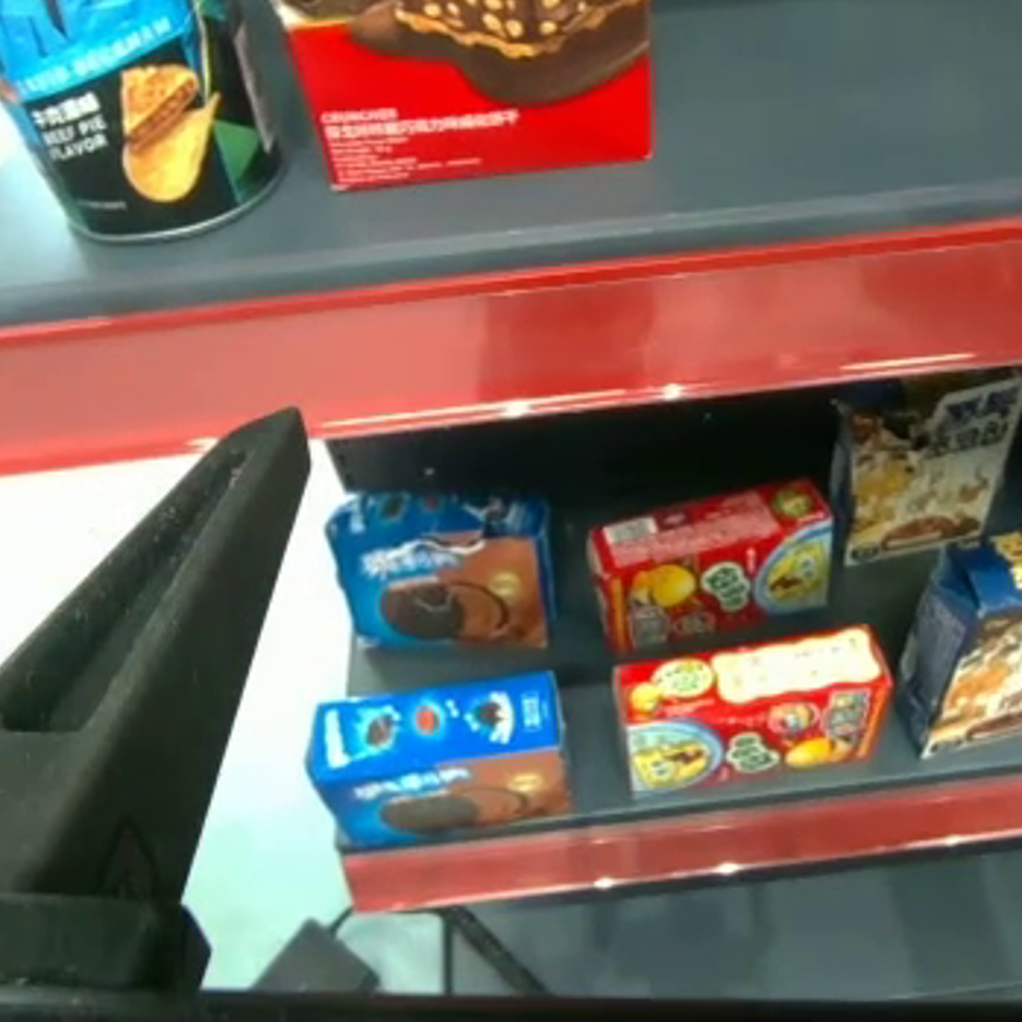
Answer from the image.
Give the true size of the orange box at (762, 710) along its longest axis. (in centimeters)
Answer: 14.7 centimetres.
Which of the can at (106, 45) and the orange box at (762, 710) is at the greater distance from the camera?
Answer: The orange box.
